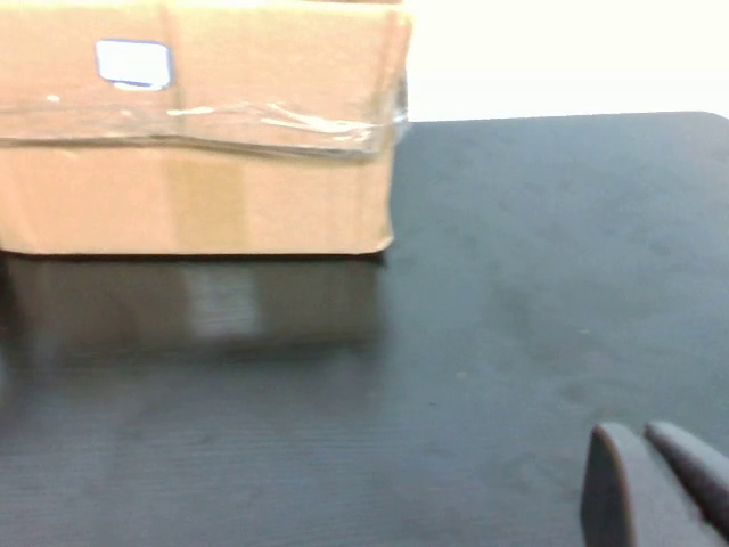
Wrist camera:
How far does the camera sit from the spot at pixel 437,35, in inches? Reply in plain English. From the lens, the spot at pixel 437,35 is about 27.3 in away.
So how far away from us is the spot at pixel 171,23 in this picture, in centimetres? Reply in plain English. The distance between the lens and the spot at pixel 171,23 is 37.3 cm.
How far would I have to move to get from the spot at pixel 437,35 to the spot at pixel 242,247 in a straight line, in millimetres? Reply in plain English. From the spot at pixel 437,35 to the spot at pixel 242,247 it is 338 mm.
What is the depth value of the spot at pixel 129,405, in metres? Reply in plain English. The range from the camera to the spot at pixel 129,405 is 0.408 m.
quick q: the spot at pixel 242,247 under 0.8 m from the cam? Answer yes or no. yes
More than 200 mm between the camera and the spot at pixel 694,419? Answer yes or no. yes
